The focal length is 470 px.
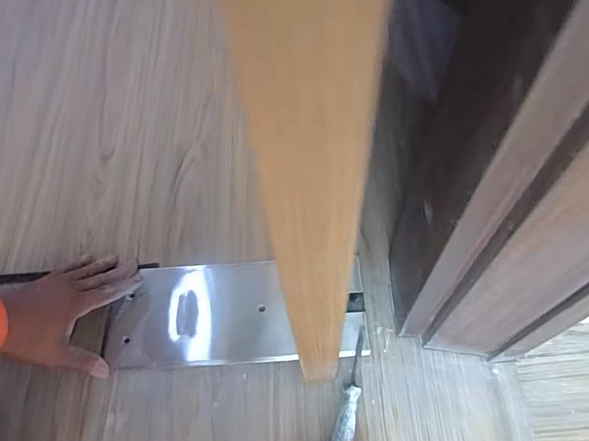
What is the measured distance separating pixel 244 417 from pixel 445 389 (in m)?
0.23

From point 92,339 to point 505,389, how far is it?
47.9cm

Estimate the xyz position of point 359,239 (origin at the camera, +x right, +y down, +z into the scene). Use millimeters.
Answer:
(89, 26, 635)

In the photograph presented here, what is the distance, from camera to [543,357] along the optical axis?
530 mm

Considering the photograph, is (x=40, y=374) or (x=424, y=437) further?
(x=40, y=374)

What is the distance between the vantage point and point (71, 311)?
0.54 meters

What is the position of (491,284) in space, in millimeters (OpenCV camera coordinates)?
(150, 49, 355)

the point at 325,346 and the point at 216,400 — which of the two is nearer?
the point at 325,346

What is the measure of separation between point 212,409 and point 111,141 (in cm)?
42.5

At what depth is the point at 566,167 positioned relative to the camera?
8.70 inches

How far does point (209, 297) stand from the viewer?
23.24 inches

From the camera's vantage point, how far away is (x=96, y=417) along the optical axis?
534mm

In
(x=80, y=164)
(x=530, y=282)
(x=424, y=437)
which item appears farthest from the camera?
(x=80, y=164)

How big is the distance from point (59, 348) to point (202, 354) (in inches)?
6.23

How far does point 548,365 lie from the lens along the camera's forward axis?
52.6 cm

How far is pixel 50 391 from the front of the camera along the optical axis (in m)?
0.55

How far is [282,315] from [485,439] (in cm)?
25.7

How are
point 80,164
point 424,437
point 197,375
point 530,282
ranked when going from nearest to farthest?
point 530,282
point 424,437
point 197,375
point 80,164

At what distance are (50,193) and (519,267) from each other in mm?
662

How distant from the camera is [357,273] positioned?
0.58 meters

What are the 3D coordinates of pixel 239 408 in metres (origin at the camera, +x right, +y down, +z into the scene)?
(-0.063, 0.214, 0.528)

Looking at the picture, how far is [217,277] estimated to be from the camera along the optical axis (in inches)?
23.62

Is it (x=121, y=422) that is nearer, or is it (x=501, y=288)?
(x=501, y=288)
